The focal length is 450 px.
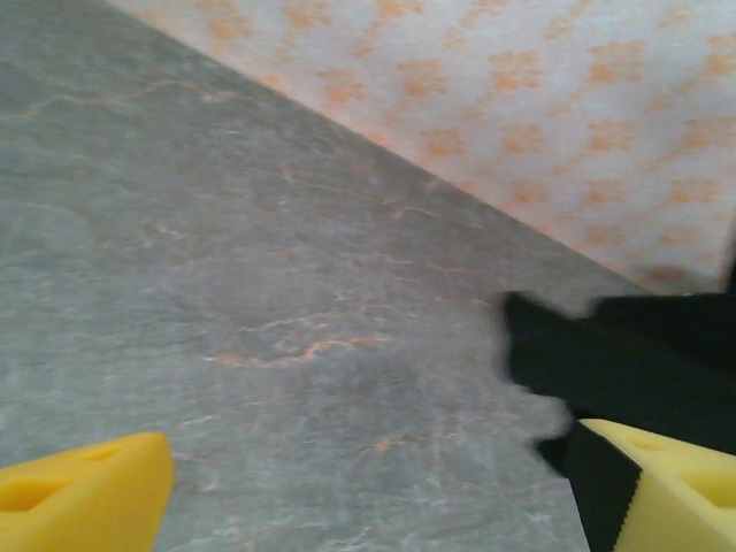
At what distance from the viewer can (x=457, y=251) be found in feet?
1.844

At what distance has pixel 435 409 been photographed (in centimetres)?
47.1

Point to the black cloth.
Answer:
(644, 355)

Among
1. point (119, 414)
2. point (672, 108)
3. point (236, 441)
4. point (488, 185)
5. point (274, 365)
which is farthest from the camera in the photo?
point (488, 185)

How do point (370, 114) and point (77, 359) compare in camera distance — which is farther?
point (370, 114)

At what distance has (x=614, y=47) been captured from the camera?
1.377 feet

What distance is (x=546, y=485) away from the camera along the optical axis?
1.644 ft

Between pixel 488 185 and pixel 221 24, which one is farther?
pixel 488 185

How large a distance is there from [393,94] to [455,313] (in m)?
0.261

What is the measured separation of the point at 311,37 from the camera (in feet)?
1.549

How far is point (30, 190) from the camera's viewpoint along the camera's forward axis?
0.371 meters

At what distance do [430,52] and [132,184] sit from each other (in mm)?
319

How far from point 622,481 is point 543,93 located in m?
0.485

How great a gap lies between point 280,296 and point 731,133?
49.9cm

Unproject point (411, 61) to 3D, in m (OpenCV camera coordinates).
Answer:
(0.051, -0.227, 0.474)

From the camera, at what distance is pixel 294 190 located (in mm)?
486

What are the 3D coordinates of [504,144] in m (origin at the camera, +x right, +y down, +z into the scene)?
(0.171, -0.160, 0.544)

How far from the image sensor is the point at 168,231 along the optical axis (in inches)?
16.15
